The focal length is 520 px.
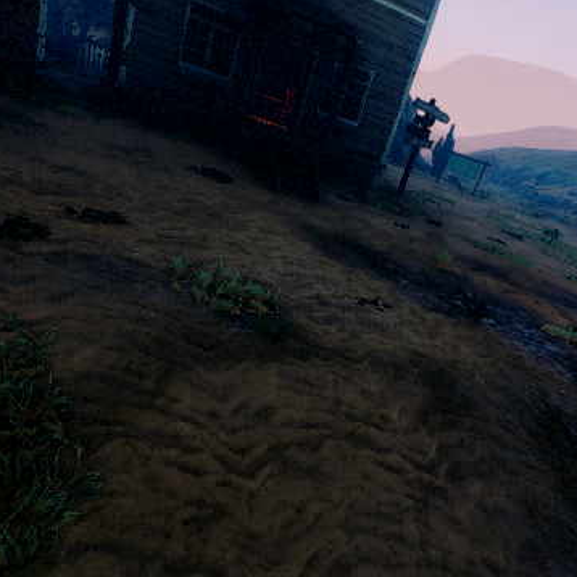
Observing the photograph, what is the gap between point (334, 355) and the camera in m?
4.70

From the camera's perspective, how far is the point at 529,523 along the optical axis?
3290 mm

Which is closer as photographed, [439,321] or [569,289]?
[439,321]

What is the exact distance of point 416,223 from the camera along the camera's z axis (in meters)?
14.9

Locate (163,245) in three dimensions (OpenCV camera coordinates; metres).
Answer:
(-1.48, -0.47, 6.36)

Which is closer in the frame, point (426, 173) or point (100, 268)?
point (100, 268)

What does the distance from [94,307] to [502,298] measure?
24.0 feet

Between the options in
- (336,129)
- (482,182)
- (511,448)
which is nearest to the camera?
(511,448)

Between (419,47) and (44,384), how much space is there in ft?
52.2

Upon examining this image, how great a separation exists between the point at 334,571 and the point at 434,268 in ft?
26.5

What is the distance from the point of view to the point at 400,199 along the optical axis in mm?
17940

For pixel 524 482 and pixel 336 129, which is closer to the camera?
pixel 524 482

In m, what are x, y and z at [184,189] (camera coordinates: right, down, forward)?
(-1.85, -1.72, 9.72)

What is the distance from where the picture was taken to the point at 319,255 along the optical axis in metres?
8.14

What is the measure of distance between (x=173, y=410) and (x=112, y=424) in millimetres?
404

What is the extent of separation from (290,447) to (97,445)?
1.20 metres

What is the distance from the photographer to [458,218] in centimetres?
1903

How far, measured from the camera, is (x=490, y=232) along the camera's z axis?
18.9m

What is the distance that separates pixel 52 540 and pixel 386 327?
4248 mm

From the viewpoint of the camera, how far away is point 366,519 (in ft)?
9.51

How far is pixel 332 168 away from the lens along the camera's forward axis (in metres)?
16.9

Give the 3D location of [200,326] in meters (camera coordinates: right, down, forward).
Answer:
(-0.76, 0.35, 4.53)

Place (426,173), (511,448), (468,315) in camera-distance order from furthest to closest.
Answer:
(426,173), (468,315), (511,448)
